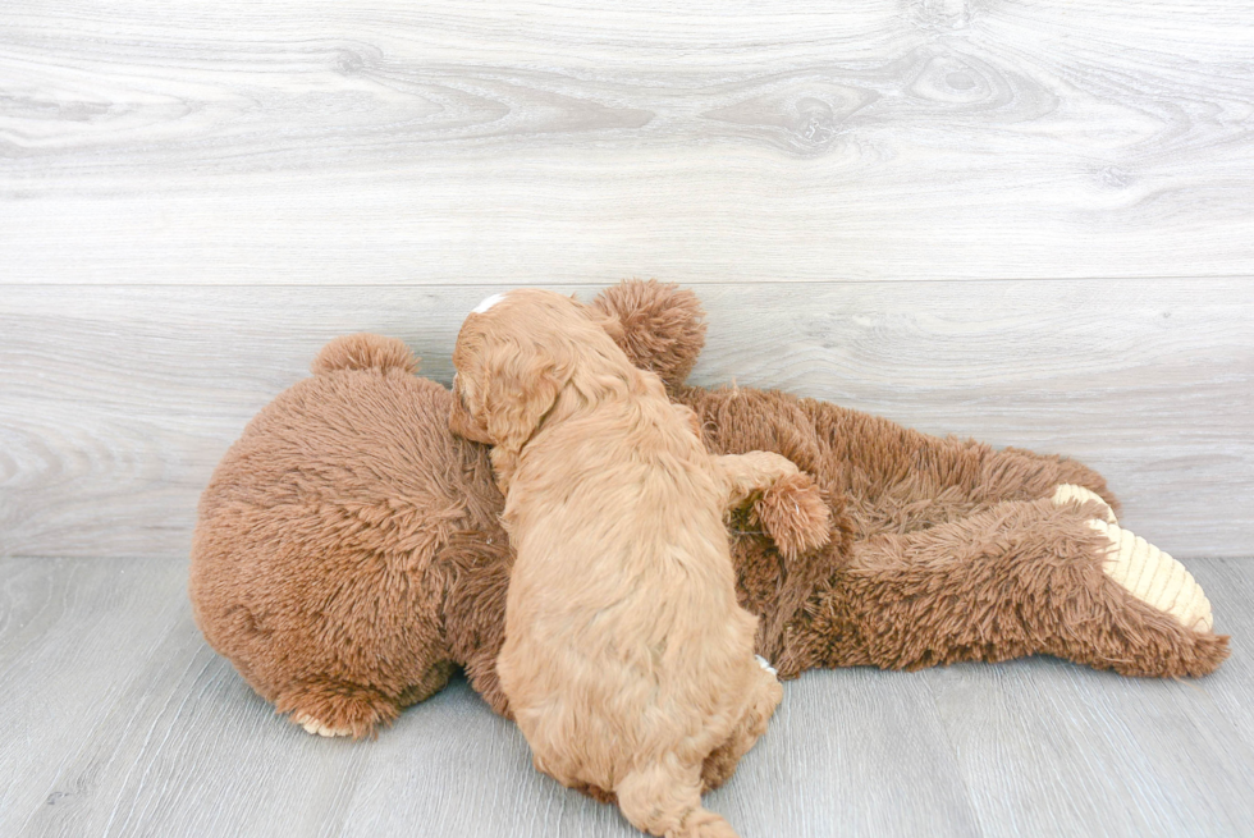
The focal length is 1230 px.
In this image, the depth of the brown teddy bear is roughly 0.767 metres.
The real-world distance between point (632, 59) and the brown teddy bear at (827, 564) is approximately 0.343 metres.
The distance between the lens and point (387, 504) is 0.744 metres.
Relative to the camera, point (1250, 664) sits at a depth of 0.785 metres.
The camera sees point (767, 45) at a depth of 0.780 metres.
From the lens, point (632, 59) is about 0.782 metres away.
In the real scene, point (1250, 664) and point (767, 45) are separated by 0.502 metres, point to point.
